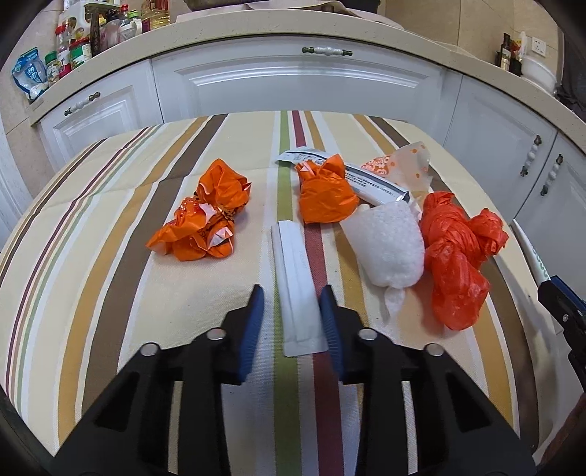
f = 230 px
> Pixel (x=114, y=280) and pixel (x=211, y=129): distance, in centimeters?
26.7 centimeters
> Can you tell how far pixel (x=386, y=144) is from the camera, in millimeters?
273 millimeters
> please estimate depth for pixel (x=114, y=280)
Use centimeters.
12.8 centimeters
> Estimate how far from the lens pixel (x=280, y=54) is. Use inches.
14.7 inches
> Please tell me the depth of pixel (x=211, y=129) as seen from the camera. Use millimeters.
307 millimeters
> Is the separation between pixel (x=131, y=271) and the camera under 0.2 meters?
Yes
